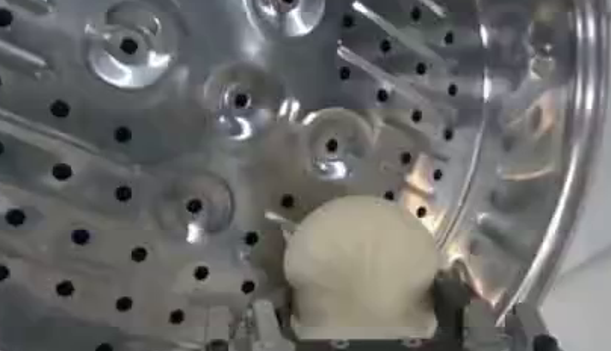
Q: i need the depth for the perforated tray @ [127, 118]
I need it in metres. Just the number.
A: 0.214
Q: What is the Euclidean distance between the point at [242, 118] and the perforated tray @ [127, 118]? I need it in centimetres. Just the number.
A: 4.9
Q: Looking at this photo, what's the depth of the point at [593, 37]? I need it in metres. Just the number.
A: 0.215
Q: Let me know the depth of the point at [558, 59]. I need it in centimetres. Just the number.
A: 23.1
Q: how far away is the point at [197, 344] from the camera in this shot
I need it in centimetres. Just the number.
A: 24.1
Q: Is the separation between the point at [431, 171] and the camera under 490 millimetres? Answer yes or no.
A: Yes.
